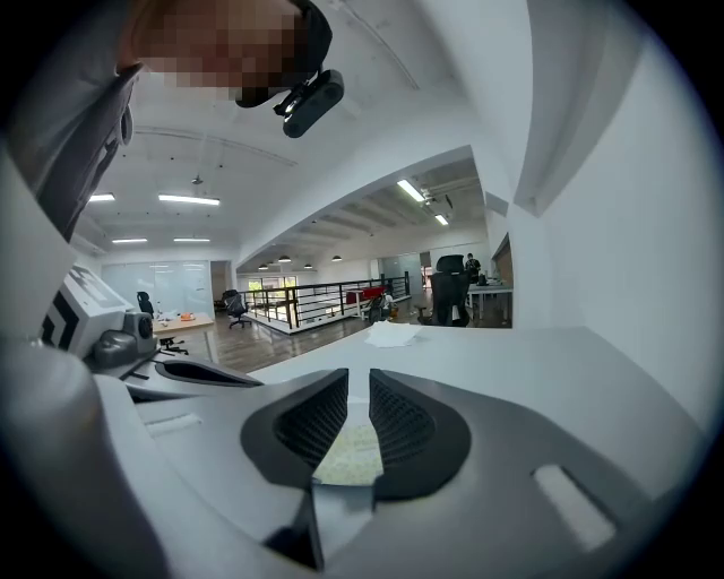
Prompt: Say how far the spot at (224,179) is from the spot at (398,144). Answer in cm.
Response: 373 centimetres

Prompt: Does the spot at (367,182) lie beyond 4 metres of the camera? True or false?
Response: false

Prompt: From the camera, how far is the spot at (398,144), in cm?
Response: 154 centimetres

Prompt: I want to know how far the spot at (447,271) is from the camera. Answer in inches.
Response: 67 inches

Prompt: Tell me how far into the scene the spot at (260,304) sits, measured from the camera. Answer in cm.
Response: 467 centimetres

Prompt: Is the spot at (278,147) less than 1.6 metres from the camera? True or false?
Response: false

